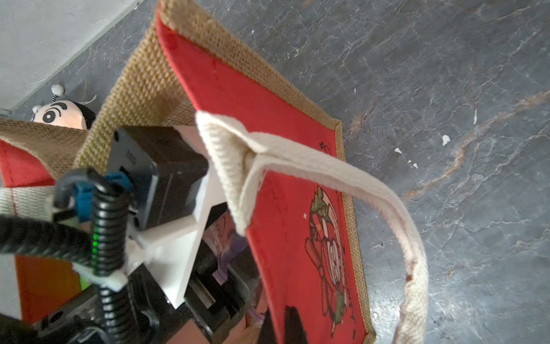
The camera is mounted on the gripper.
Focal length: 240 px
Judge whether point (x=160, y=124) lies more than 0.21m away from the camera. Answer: no
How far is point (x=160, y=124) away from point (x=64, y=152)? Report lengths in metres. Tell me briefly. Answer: About 0.059m.
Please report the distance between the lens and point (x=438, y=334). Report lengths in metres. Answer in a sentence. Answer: That's 0.246m.
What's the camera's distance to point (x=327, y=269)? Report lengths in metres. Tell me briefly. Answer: 0.176m, roughly.
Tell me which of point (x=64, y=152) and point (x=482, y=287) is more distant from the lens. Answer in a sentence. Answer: It's point (x=482, y=287).
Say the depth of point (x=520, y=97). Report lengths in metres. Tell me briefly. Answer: 0.224m from the camera.
